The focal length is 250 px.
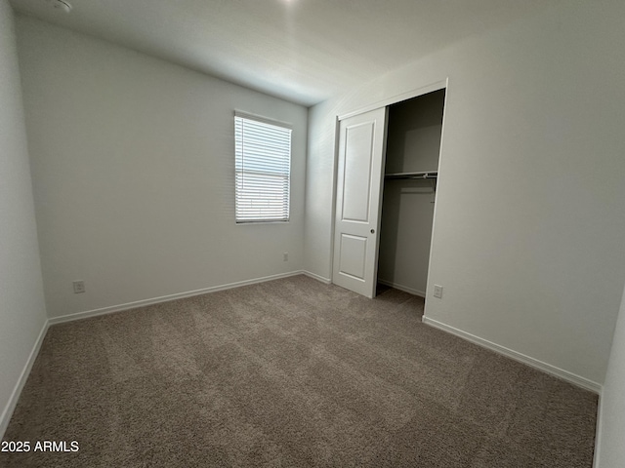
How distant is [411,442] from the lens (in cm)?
130

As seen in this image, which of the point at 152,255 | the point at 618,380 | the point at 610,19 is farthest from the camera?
the point at 152,255

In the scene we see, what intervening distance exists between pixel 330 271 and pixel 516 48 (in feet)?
9.64

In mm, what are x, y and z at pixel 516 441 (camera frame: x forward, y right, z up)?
(1331, 1074, -1095)

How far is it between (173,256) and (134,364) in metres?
1.32

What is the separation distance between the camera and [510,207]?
2.00 meters

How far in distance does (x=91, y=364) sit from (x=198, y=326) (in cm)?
78

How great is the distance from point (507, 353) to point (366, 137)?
256 centimetres

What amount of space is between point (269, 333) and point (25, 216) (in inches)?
82.2

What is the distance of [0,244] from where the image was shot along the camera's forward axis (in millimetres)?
1401

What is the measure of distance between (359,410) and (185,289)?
2411mm

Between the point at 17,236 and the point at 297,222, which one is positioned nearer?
the point at 17,236

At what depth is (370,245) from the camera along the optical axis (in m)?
3.15

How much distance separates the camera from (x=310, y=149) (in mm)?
3852

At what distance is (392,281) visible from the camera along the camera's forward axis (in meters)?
3.73

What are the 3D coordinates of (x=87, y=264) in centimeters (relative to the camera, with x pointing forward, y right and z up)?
(242, -216, -29)

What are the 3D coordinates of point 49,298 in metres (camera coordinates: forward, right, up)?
(2.28, -2.37, -0.59)

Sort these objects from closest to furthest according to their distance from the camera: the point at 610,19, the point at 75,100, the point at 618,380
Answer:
the point at 618,380 → the point at 610,19 → the point at 75,100

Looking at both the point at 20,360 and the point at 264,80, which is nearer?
the point at 20,360

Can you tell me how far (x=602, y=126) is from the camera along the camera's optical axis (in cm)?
161

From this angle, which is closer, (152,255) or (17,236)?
(17,236)

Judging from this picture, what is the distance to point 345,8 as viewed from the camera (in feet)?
5.97

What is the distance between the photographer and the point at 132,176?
2561 millimetres
